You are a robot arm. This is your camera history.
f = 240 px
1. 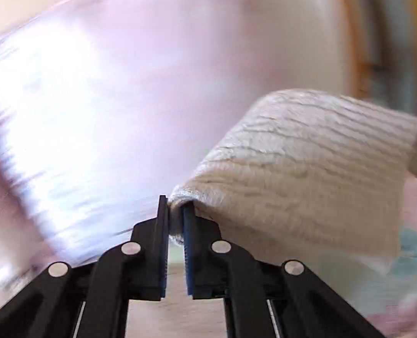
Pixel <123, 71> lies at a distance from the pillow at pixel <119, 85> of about 1.7 cm.
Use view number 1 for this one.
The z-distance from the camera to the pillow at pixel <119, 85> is 23.2 cm.
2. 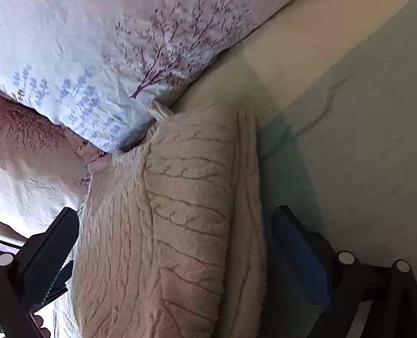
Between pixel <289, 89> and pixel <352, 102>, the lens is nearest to pixel <352, 102>.
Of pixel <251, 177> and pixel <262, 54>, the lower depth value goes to pixel <251, 177>.
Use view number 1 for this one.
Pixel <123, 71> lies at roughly 22.7 cm from the camera.
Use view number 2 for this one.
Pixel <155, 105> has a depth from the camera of 23.0 cm.
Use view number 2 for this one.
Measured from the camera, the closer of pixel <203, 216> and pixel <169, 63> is pixel <203, 216>.
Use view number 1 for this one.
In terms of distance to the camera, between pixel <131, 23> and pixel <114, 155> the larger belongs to pixel <114, 155>.
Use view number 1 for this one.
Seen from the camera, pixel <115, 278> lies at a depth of 6.3 cm.
